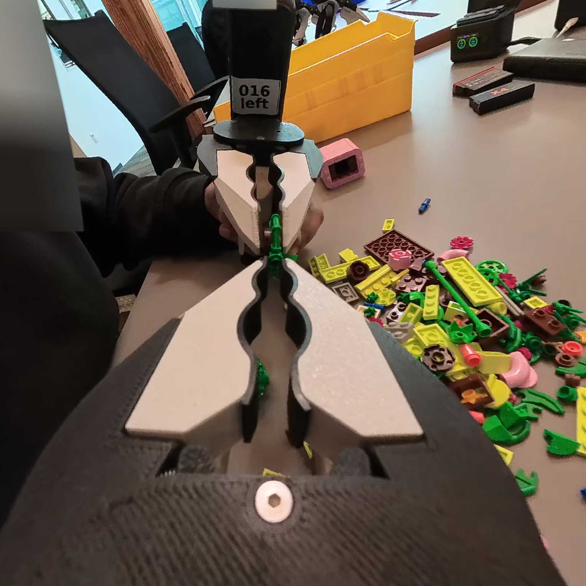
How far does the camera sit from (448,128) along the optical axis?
0.382 m

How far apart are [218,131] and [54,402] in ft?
0.791

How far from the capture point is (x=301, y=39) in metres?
1.164

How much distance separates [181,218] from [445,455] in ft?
1.133

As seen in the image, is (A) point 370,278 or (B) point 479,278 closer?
(B) point 479,278

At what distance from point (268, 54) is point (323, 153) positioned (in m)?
0.157

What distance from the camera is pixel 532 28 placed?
1.706 feet

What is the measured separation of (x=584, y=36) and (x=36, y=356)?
2.430 feet

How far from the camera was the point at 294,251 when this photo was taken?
240 millimetres

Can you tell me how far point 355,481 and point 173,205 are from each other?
1.144 ft

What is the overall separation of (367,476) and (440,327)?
15.0 centimetres

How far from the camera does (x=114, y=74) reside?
1.055 m

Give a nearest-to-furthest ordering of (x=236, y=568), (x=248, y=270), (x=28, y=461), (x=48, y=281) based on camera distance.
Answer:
(x=236, y=568), (x=248, y=270), (x=28, y=461), (x=48, y=281)

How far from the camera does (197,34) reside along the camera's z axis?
4.034 m

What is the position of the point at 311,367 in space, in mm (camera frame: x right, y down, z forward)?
(4, 19, 80)

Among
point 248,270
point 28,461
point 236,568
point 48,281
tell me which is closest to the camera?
point 236,568

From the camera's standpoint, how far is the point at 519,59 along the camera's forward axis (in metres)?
0.402

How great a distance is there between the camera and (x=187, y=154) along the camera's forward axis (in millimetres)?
1112

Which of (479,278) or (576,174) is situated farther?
(576,174)

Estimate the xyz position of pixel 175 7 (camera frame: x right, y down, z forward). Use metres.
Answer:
(-1.874, -4.517, 4.703)

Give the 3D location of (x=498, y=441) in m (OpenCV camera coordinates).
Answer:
(0.095, 0.069, 0.151)

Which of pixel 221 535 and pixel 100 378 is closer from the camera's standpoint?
pixel 221 535

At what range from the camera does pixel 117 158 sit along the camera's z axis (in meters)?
3.972
